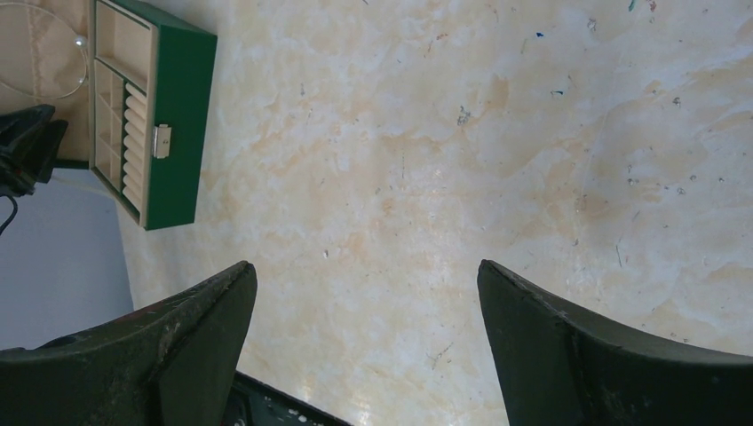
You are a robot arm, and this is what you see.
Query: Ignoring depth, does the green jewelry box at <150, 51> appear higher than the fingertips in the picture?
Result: yes
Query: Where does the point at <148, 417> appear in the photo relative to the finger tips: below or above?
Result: below
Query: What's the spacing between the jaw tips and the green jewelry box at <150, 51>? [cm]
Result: 34.9 cm
